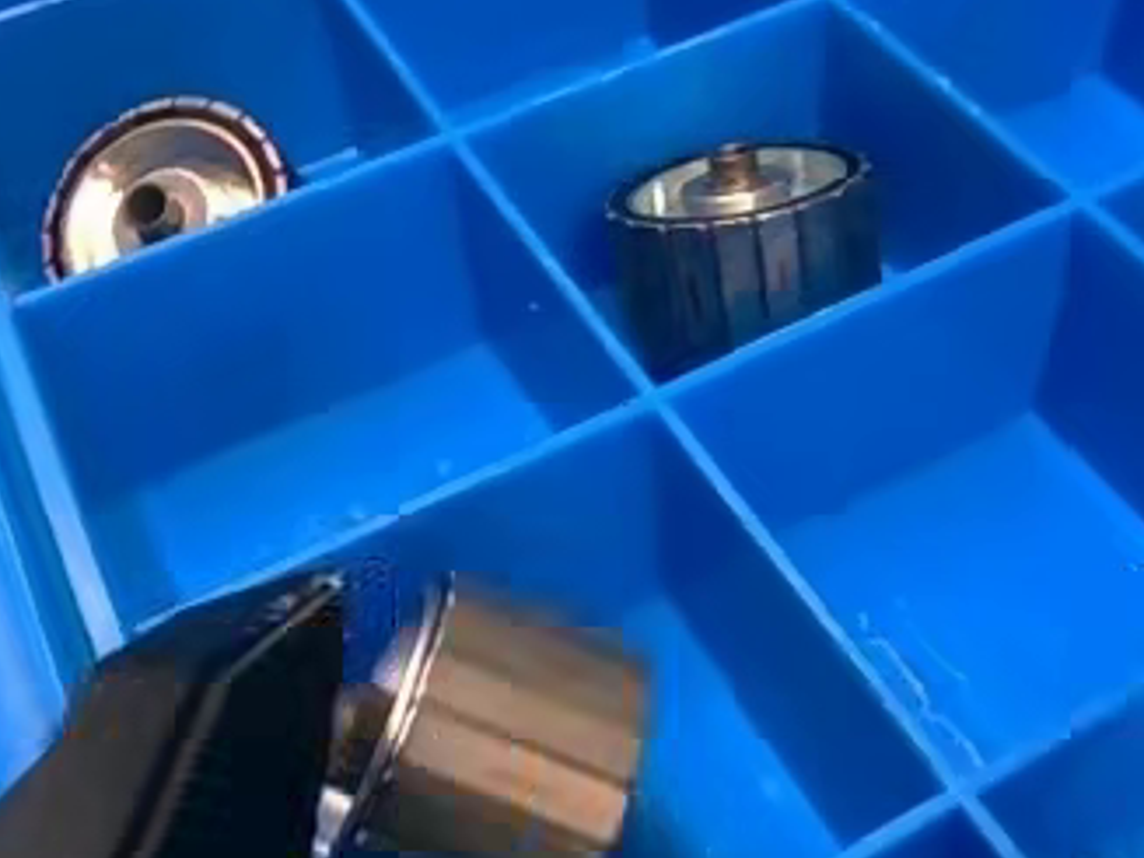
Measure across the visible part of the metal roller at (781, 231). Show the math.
Real size ≈ 3.3 cm
Edges: (625, 284), (874, 201)
Apparent size = √((874 − 625)² + (284 − 201)²) = 262 px
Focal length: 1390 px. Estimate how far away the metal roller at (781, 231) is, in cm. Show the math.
Depth = focal length × real size ÷ apparent size = 1390 × 3.3 ÷ 262 = 17.5 cm
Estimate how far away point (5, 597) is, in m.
0.114
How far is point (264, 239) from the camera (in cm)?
16.3
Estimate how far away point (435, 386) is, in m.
0.187
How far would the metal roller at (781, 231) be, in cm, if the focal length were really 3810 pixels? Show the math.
Depth = focal length × real size ÷ apparent size = 3810 × 3.3 ÷ 262 = 48.0 cm
